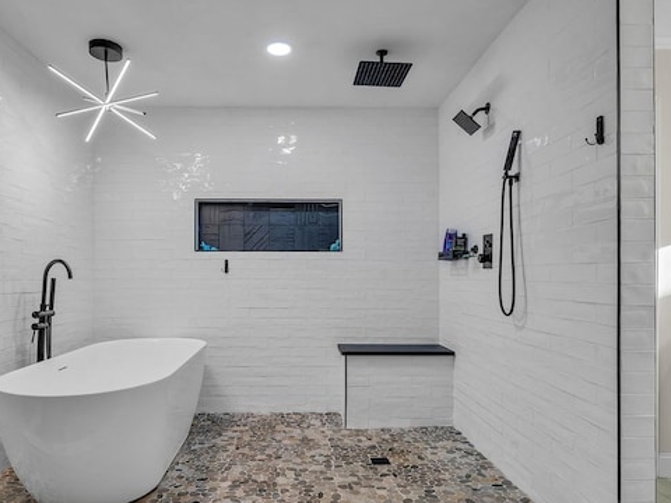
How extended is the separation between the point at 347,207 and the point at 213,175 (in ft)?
3.69

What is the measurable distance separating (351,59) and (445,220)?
4.72 feet

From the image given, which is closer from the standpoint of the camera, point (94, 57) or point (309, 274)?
point (94, 57)

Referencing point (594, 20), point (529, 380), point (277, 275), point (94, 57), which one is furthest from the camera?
point (277, 275)

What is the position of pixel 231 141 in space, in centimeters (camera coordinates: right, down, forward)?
(-86, -89, 371)

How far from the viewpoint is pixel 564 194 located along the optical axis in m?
2.10

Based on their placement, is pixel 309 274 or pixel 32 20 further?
pixel 309 274

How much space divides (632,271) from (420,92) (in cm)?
223

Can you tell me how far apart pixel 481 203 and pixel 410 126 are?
1168 mm

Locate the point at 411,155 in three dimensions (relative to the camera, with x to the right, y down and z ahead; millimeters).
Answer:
(614, -781, 3854)

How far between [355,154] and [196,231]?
145 cm

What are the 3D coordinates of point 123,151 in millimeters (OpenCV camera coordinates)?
(-1722, -810, 3621)

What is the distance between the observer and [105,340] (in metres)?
3.56

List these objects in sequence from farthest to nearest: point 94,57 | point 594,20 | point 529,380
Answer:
point 94,57 → point 529,380 → point 594,20

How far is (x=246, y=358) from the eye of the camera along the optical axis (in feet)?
12.0

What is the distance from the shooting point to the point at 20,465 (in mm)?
1885

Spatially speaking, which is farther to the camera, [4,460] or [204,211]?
[204,211]

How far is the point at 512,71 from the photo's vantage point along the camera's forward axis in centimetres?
261

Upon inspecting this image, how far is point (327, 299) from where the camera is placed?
3744 millimetres

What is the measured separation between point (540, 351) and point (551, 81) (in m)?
1.26

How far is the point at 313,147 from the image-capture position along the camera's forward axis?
3781 millimetres

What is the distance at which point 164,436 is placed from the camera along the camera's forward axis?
2.24 m

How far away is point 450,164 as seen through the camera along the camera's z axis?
11.8 ft
